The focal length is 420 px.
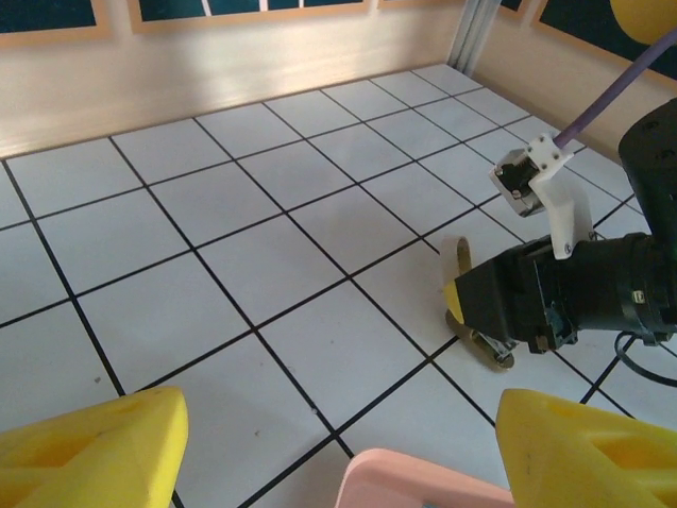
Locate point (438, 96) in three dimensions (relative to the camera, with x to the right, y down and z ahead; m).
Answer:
(0.161, -0.254, 0.676)

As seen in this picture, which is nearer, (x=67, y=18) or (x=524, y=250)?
(x=524, y=250)

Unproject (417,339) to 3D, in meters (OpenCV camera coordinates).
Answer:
(0.065, 0.071, 0.347)

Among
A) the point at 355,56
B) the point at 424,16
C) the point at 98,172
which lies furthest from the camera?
the point at 424,16

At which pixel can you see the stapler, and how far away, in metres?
(486,349), 0.339 metres

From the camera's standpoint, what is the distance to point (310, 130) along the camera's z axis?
0.540 meters

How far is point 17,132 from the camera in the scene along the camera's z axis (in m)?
0.405

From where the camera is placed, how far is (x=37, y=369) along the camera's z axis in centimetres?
27.8

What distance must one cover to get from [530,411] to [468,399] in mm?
259

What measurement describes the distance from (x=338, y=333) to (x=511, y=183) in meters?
0.170

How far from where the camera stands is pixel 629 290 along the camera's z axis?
0.756 feet

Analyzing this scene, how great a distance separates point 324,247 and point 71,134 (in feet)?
0.975

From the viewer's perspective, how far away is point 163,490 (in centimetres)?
8.3

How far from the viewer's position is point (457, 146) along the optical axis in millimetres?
576

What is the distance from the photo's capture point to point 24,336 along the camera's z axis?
29.2cm

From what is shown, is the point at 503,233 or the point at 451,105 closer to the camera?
the point at 503,233

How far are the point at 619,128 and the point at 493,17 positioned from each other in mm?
286

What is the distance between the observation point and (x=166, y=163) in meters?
0.446
